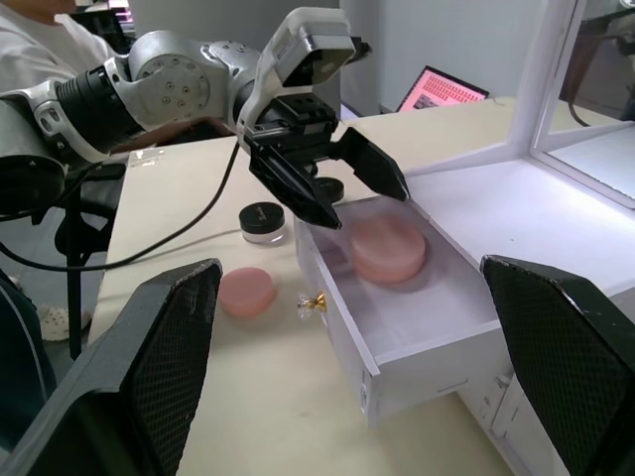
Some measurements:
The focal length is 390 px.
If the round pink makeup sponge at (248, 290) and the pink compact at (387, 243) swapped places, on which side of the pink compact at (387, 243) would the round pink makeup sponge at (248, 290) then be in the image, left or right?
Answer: Right.
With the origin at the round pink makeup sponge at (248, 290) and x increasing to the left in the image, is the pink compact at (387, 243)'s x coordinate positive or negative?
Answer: Negative.
